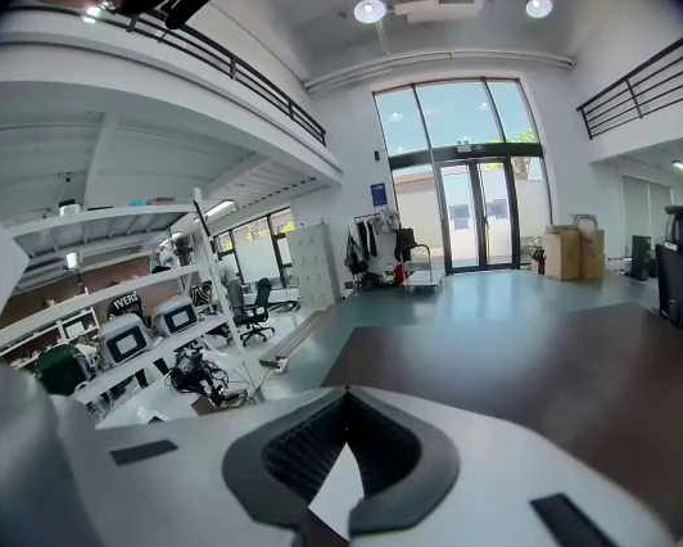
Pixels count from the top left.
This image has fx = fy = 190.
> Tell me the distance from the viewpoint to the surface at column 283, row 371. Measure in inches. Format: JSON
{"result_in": 74.9}
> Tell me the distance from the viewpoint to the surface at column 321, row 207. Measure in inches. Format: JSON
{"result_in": 175.7}
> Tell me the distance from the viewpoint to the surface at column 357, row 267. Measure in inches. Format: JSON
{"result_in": 164.4}
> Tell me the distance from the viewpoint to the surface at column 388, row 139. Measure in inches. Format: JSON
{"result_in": 154.2}
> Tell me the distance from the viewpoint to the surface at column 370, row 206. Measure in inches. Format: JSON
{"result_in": 161.8}
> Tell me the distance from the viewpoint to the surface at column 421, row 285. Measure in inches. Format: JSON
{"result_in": 144.0}
